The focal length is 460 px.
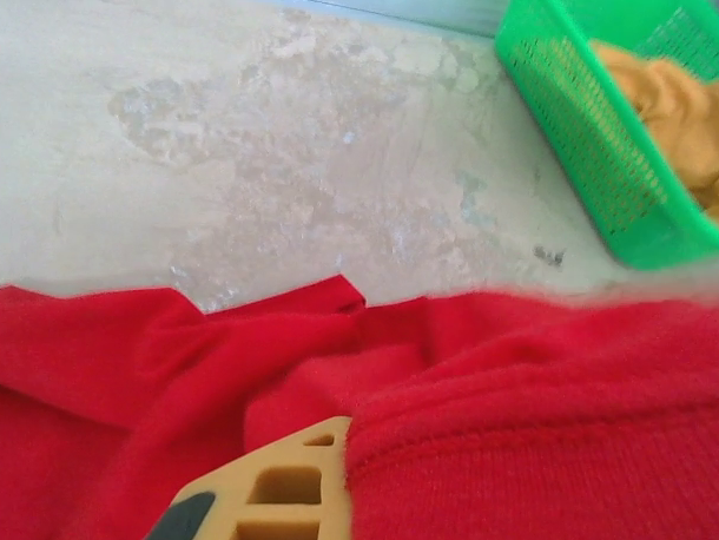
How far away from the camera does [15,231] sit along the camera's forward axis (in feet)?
0.856

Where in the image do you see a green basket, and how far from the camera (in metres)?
[595, 142], 0.396 metres

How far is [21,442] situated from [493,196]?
36.5cm

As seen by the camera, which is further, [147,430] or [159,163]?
[159,163]

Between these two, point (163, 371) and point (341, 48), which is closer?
point (163, 371)

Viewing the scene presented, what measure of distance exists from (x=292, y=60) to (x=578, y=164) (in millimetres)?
275

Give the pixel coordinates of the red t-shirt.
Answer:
(477,426)

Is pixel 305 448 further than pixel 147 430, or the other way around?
pixel 147 430

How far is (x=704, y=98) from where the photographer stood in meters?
0.449

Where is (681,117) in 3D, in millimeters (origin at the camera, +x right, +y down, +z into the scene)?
(314, -149, 445)

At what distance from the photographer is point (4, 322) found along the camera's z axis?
0.691 ft

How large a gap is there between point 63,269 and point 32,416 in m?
0.088

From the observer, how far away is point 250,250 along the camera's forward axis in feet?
0.998

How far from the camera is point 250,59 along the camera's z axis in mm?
384

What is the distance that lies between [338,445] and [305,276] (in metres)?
0.235

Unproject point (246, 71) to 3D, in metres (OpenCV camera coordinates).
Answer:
(-0.093, -0.164, 0.377)

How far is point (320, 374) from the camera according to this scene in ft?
0.684

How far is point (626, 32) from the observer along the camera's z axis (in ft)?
1.848

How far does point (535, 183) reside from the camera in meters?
0.430

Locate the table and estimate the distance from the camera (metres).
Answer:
[218,130], 0.340 metres
